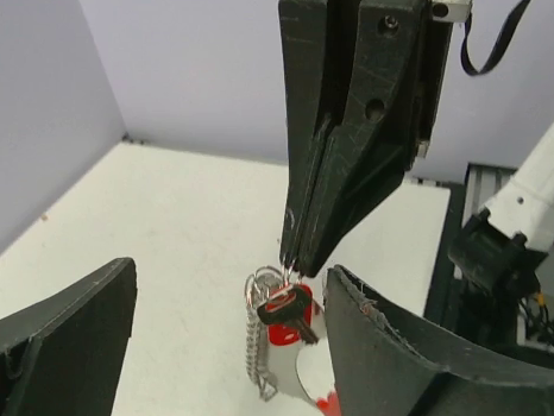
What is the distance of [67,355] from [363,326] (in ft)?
0.201

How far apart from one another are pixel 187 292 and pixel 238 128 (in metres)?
0.401

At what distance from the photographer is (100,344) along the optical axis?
0.367 ft

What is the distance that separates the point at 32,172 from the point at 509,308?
802 millimetres

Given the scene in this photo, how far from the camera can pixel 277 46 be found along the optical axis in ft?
2.654

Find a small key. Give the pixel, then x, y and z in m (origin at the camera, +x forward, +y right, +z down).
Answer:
(284, 308), at (0.206, 0.003, 0.044)

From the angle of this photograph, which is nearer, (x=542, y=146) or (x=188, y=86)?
(x=542, y=146)

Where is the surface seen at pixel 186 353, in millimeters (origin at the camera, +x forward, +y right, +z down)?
(605, -120, 192)

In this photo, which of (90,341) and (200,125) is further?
(200,125)

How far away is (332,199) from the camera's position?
0.207 meters

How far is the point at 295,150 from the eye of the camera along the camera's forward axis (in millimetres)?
216

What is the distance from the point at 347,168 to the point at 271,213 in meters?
0.596

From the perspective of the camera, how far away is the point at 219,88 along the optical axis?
91.0 cm

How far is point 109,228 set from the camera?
813mm

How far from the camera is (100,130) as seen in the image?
99.5cm

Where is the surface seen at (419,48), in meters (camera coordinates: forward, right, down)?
(0.188, 0.056, -0.063)

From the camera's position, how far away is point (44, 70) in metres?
0.832

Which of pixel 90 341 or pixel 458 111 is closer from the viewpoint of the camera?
pixel 90 341
